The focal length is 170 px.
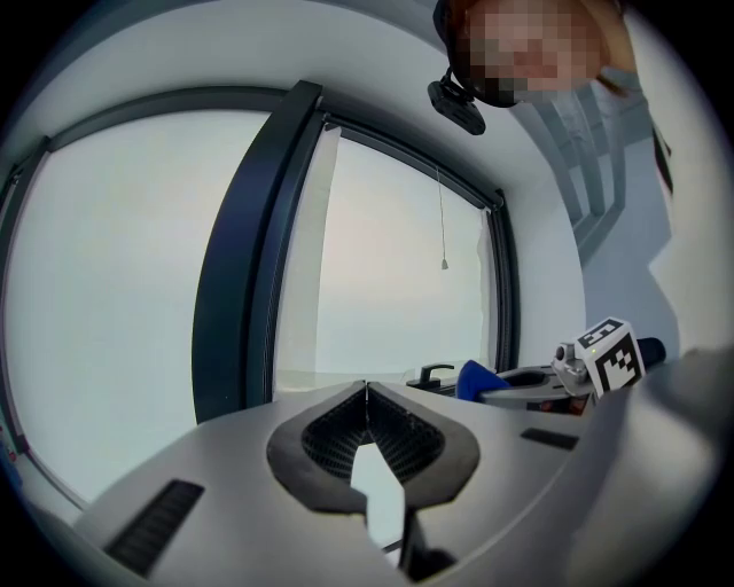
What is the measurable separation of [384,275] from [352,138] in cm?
46.1

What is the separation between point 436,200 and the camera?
566mm

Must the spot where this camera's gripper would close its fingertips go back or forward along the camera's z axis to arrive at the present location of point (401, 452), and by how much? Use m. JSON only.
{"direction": "back", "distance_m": 0.044}

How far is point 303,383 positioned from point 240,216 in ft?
1.149

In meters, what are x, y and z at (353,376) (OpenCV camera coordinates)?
(-0.031, 0.196, 0.392)

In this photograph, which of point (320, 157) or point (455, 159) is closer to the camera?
point (320, 157)

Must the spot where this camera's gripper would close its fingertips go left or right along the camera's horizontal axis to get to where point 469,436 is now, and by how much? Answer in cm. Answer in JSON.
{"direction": "right", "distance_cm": 2.7}

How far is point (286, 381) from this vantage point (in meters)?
0.331

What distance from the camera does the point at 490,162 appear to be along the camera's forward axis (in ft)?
1.691

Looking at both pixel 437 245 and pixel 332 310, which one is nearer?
pixel 332 310

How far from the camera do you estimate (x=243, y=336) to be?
0.231 meters

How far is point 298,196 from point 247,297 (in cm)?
23.1

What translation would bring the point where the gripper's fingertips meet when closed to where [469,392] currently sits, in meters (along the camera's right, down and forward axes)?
(0.120, 0.068, 0.069)

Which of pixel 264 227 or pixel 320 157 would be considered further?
pixel 320 157

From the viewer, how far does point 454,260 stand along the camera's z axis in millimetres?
570

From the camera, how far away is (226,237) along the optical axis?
0.722ft

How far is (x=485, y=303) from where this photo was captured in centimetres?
62.9

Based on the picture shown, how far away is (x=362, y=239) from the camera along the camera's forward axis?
0.435 m

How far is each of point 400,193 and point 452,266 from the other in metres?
0.301

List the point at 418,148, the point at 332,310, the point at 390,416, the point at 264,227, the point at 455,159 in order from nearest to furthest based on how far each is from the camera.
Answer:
the point at 390,416
the point at 264,227
the point at 332,310
the point at 418,148
the point at 455,159

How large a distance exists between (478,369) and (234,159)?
64.5 centimetres

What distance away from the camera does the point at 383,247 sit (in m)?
0.456

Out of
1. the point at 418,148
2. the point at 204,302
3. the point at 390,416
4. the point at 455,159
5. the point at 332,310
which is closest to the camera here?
the point at 390,416

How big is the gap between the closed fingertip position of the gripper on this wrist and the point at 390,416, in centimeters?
3.4

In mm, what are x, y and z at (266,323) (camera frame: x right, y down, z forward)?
(-162, 47, 257)

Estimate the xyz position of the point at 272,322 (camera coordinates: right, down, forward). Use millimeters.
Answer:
(-168, 49, 285)

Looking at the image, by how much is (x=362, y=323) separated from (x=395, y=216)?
1.070 feet
